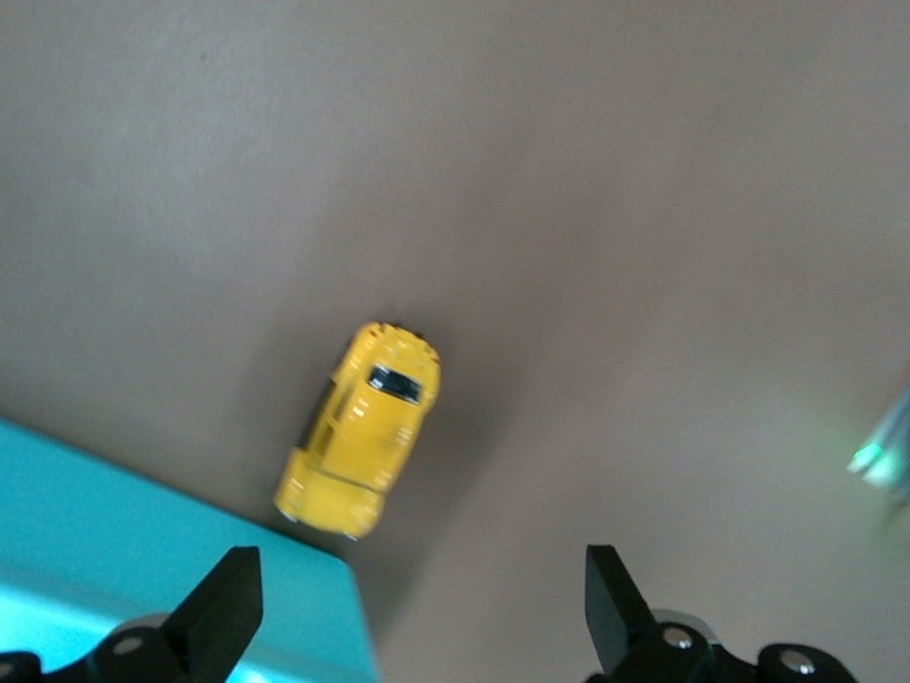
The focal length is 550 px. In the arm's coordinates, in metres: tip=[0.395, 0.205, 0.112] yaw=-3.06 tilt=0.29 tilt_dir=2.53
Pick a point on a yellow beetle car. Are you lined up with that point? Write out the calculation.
Yellow beetle car: at (351, 451)
Going straight down, the gripper lands at: (393, 441)
Gap right in the picture ≈ -0.018 m
Gap up in the picture ≈ -0.003 m
Picture right, in the arm's axes = (cos(yaw), sin(yaw)) = (cos(-3.06), sin(-3.06)) = (-0.997, -0.082)
Picture up, in the arm's axes = (-sin(yaw), cos(yaw)) = (0.082, -0.997)
Move = gap right × picture right + gap up × picture up = -0.018 × (-0.997, -0.082) + (-0.003) × (0.082, -0.997) = (0.018, 0.004) m
New position = tip + move = (0.395, 0.205) + (0.018, 0.004) = (0.413, 0.209) m
Distance to move = √(0.018² + 0.004²) = 0.018 m
Lined up (within 0.02 m)? 0.018 < 0.02, so yes
